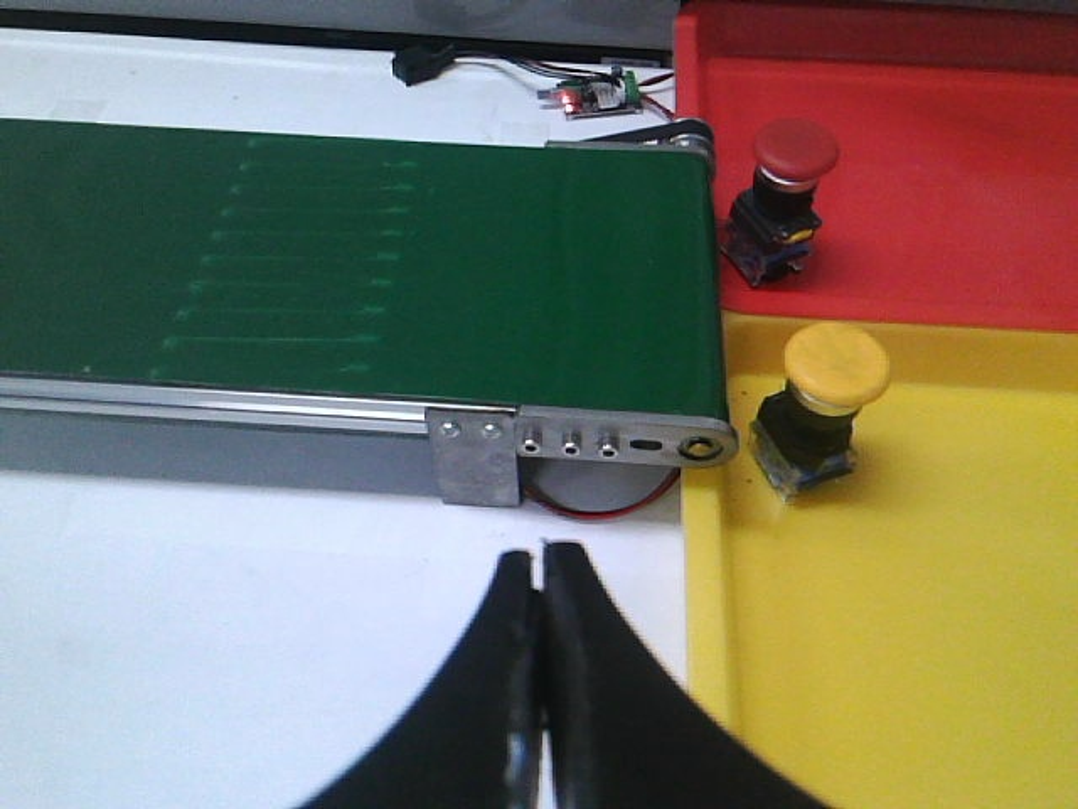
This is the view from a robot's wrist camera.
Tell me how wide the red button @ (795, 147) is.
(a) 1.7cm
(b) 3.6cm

(b) 3.6cm

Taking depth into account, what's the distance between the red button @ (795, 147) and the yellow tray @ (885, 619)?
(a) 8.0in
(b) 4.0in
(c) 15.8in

(a) 8.0in

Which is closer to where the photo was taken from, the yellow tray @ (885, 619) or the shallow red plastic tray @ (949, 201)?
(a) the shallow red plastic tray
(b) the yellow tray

(b) the yellow tray

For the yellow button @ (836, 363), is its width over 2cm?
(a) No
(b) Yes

(b) Yes

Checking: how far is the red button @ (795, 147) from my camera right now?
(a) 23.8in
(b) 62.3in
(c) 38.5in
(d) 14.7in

(d) 14.7in

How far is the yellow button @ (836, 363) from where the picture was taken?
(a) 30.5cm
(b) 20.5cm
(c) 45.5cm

(a) 30.5cm

